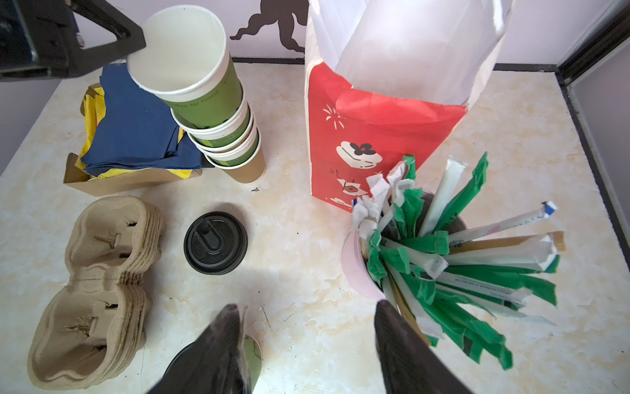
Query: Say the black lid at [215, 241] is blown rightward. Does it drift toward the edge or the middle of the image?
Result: The middle
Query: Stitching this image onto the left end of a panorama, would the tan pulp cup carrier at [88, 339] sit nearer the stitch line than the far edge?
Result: No
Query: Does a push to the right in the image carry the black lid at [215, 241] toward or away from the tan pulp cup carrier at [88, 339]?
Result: Away from
